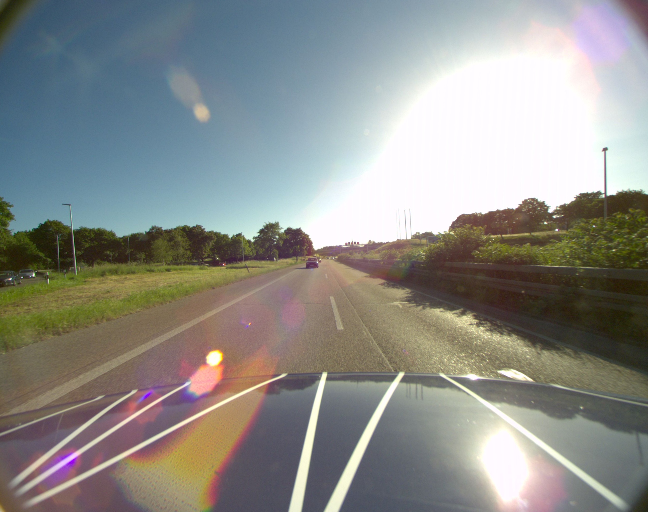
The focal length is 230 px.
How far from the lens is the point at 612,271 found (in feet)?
14.3

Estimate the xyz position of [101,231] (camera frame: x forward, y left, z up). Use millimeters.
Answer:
(64592, 63529, 7649)

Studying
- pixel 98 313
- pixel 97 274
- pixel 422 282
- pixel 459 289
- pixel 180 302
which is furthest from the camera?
pixel 97 274

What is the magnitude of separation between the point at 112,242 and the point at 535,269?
91.0m

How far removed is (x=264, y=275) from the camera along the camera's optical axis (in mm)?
21690

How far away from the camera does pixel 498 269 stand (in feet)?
22.5

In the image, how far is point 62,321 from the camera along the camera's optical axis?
5.55 metres

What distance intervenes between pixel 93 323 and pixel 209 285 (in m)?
6.93

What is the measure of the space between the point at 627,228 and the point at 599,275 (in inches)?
91.5

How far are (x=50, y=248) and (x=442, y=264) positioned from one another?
106m

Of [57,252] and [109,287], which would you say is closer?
[109,287]

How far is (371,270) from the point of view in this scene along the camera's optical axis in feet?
75.4

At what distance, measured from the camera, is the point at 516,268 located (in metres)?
6.35

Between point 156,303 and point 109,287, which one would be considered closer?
point 156,303

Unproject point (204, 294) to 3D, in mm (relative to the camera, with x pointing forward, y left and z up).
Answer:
(11207, 5938, -1760)

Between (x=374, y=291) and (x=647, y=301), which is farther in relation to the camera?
(x=374, y=291)

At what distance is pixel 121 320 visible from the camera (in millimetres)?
6563

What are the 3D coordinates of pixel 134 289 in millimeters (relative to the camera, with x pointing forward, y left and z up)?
(13244, 11100, -1799)

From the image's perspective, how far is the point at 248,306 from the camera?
8.21m

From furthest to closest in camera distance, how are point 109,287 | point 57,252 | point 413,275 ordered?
point 57,252, point 109,287, point 413,275

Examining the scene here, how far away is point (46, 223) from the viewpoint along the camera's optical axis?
6830 centimetres

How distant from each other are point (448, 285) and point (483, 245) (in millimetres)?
3128

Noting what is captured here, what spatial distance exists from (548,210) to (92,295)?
11176 cm
